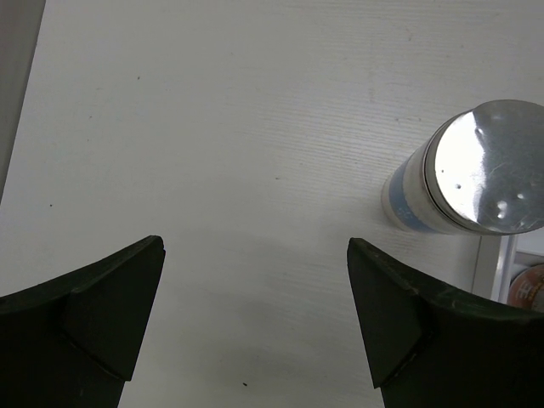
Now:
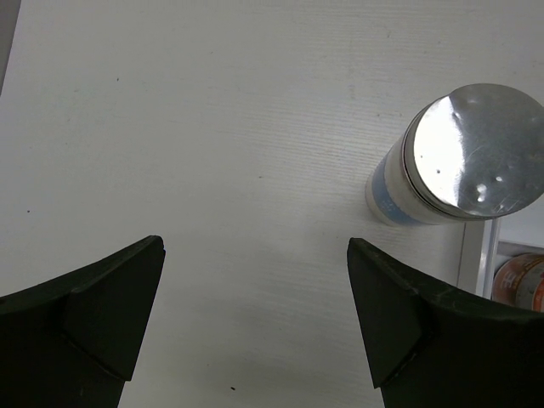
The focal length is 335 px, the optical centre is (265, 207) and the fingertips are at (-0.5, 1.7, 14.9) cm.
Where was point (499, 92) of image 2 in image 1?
[525, 109]
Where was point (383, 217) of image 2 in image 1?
[399, 222]
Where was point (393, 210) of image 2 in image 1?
[410, 218]
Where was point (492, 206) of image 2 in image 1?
[512, 223]
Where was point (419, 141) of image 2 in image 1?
[441, 155]
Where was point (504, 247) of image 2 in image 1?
[521, 257]
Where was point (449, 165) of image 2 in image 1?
[470, 181]
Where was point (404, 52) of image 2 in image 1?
[425, 55]
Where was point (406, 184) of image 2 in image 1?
[425, 195]
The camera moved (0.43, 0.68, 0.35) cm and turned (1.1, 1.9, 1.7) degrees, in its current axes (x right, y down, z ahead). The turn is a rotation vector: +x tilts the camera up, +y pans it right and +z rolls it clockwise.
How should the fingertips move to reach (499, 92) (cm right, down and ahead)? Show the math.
In image 1: (525, 109)
Lens distortion: small
With the camera's turn undone = (525, 109) rotated by (-1.1, -1.9, -1.7) degrees = (503, 111)
Shift in y = 111 - 92 = 19 px
Pixels from centre = 111 - 207 = -96 px
Depth = (focal length * move down - pixels from centre * move ahead) / shift = (335 * 0.68 - (-96) * 0.35) / 19 = (227.8 - (-33.6)) / 19 = 261.4 / 19 = 13.8 cm
Right of the camera ≈ 9.8 cm
Down from the camera ≈ -4.8 cm
From the fingertips = (right, down, depth) - fingertips = (9.8, -4.8, 13.8) - (-0.5, 1.7, 14.9) = (10.3, -6.5, -1.1) cm
Is that point where the fingertips would close? no
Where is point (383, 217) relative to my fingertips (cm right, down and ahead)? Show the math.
In image 1: (399, 222)
Lens distortion: small
With the camera's turn undone = (399, 222) rotated by (-1.1, -1.9, -1.7) degrees = (387, 224)
Shift in y = 224 - 217 = 7 px, too small to triangulate
Depth ≈ 25.5 cm
Right of the camera = (x - centre x) * depth / focal length = (383 - 265) * 25.5 / 335 = 9.0 cm
Down from the camera = (y - centre y) * depth / focal length = (217 - 207) * 25.5 / 335 = 0.8 cm
From the fingertips = (right, down, depth) - fingertips = (9.0, 0.8, 25.5) - (-0.5, 1.7, 14.9) = (9.5, -0.9, 10.6) cm
Is that point where the fingertips would close? no
